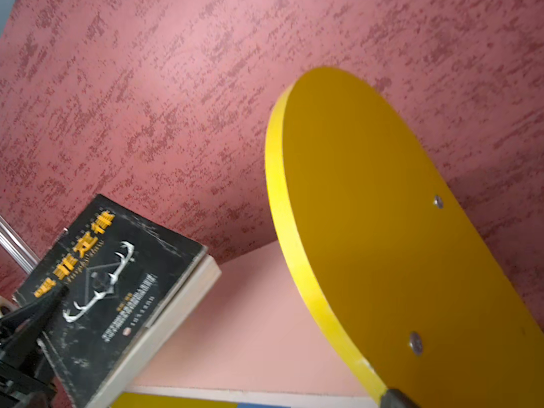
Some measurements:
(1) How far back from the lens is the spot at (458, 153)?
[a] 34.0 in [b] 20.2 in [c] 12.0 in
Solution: b
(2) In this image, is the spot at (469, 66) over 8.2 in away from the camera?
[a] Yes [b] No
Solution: a
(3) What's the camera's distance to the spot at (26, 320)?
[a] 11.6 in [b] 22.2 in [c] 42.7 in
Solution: a
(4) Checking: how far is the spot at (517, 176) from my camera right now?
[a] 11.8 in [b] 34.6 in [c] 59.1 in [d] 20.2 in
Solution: d
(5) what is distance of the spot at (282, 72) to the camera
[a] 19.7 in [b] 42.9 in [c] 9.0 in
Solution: a
